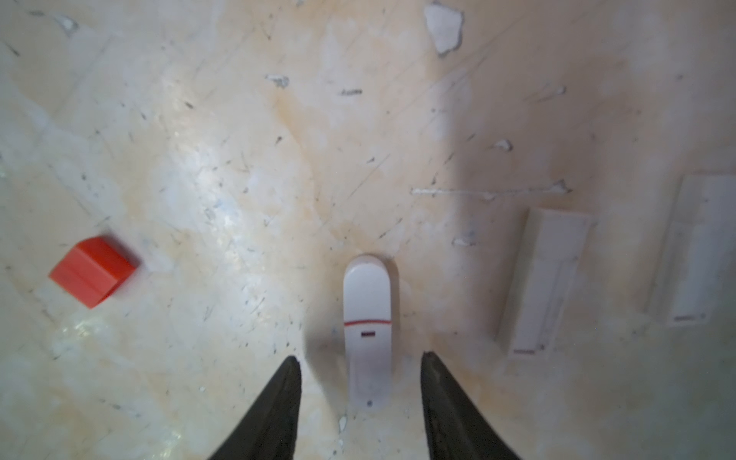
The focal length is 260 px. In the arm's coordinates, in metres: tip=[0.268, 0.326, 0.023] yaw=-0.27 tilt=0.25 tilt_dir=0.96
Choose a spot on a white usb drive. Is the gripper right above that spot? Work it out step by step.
White usb drive: pixel (367, 294)
Going straight down, the gripper lands at: (360, 358)
Gap right in the image ≈ 0.002 m
Gap up in the image ≈ 0.026 m
Image right, in the arm's axes = (cos(yaw), sin(yaw)) = (cos(-0.27), sin(-0.27)) = (0.964, -0.267)
Image up, in the arm's axes = (-sin(yaw), cos(yaw)) = (0.267, 0.964)
Move = gap right * image right + gap up * image up = 0.002 * (0.964, -0.267) + 0.026 * (0.267, 0.964) = (0.009, 0.025) m
New position = tip + move = (0.268, 0.326) + (0.009, 0.025) = (0.277, 0.351) m
Length of the move = sqrt(0.009^2 + 0.025^2) = 0.027 m
Lined up (within 0.02 m)? 0.027 >= 0.02, so no
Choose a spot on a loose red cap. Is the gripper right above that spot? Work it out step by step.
Loose red cap: pixel (94, 270)
Going straight down, the gripper lands at: (360, 358)
Gap right in the image ≈ -0.088 m
Gap up in the image ≈ 0.037 m
Image right, in the arm's axes = (cos(yaw), sin(yaw)) = (cos(-0.27), sin(-0.27)) = (0.964, -0.267)
Image up, in the arm's axes = (-sin(yaw), cos(yaw)) = (0.267, 0.964)
Move = gap right * image right + gap up * image up = -0.088 * (0.964, -0.267) + 0.037 * (0.267, 0.964) = (-0.075, 0.059) m
New position = tip + move = (0.268, 0.326) + (-0.075, 0.059) = (0.193, 0.385) m
Length of the move = sqrt((-0.075)^2 + 0.059^2) = 0.095 m
Lined up (within 0.02 m)? 0.095 >= 0.02, so no
